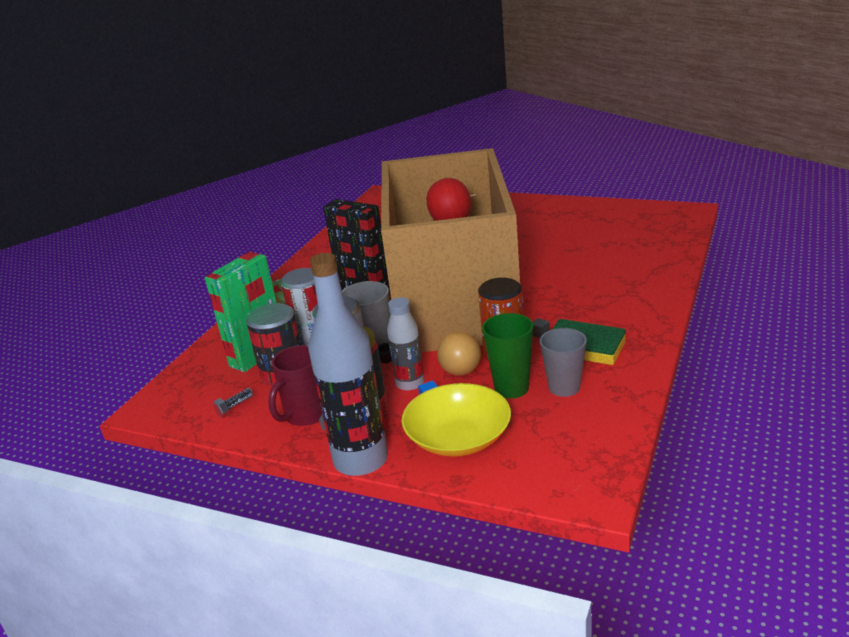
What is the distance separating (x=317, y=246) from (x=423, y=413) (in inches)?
26.38

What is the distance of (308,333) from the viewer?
4.433 feet

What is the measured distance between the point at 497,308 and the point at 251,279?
39.1 cm

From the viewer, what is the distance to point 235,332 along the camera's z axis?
1292 millimetres

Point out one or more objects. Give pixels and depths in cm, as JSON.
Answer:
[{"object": "ball", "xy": [458, 353], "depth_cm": 121.5}]

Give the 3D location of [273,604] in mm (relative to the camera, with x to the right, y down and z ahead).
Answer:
(-154, 290, 836)

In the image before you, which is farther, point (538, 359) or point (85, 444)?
point (85, 444)

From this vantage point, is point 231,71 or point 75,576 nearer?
point 75,576

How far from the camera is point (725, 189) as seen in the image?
345.3 cm

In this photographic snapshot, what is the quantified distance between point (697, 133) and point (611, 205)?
260.0 centimetres

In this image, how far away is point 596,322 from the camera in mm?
1346

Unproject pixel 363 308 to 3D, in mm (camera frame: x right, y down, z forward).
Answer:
(-96, -15, 1303)

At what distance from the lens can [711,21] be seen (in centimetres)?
376.1

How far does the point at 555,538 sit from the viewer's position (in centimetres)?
188.7

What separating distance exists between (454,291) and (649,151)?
9.669 feet

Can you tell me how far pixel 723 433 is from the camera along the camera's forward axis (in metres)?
2.136

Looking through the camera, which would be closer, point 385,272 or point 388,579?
point 388,579

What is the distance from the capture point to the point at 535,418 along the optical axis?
3.765 feet
